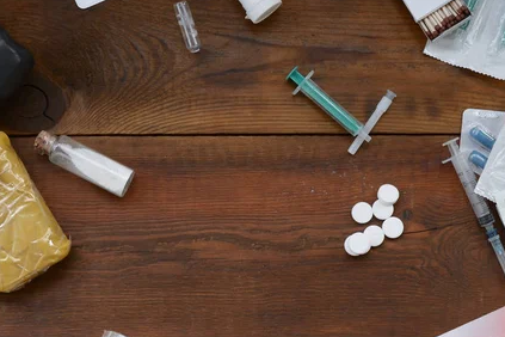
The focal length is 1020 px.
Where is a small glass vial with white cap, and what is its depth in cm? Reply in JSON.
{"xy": [85, 163], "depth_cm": 72.0}
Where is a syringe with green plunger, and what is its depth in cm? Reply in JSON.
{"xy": [338, 109], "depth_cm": 72.6}
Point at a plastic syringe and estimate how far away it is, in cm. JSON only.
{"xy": [482, 213], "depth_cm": 72.8}
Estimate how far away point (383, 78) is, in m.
0.732
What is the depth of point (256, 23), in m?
0.727
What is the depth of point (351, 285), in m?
0.732
